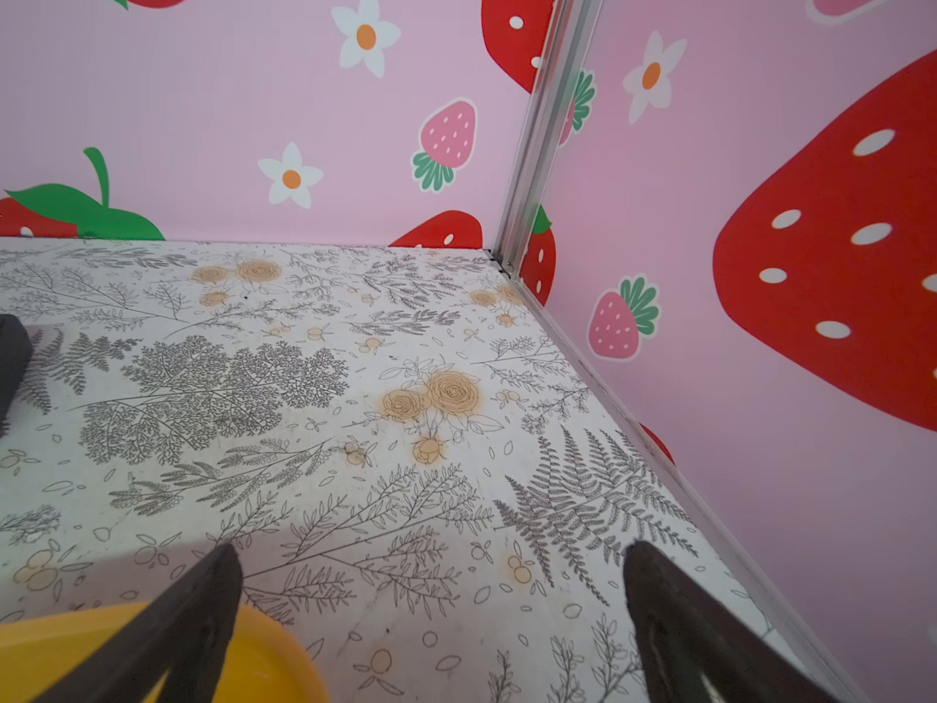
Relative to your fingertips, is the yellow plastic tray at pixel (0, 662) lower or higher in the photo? lower
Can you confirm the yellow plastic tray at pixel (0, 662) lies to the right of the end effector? no
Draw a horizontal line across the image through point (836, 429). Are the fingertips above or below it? below
